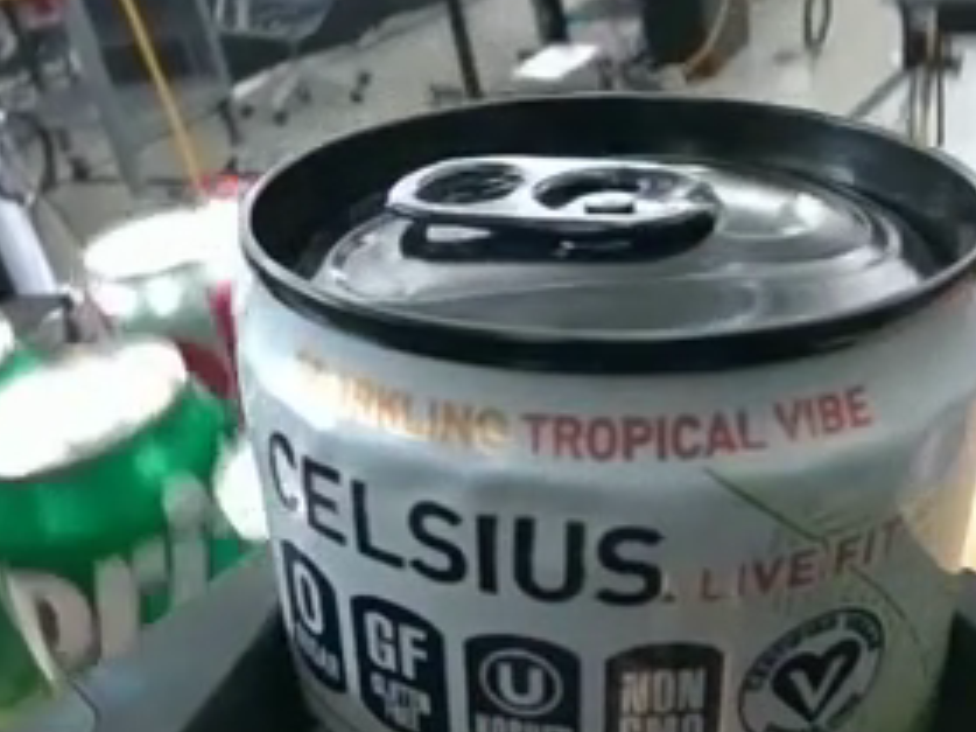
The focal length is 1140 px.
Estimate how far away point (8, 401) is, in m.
0.265
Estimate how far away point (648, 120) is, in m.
0.097
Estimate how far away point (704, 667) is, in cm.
7.0
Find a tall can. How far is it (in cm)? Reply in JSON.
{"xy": [624, 337], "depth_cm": 6.3}
